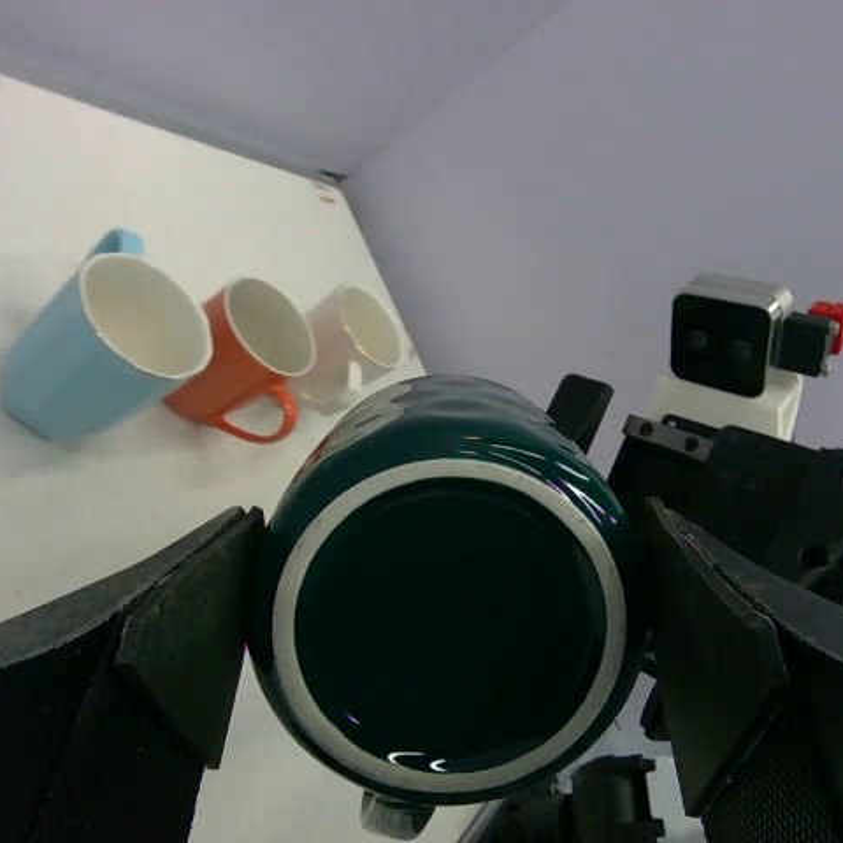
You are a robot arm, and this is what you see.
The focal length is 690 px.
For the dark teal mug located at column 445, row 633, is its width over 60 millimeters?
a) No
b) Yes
b
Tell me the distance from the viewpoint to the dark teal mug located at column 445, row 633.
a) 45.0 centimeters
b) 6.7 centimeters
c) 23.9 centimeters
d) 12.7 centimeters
d
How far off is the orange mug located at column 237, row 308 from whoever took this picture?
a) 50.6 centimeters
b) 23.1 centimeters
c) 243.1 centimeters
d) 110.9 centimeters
a
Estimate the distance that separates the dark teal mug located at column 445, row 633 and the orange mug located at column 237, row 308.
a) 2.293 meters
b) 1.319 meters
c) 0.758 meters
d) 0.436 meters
d
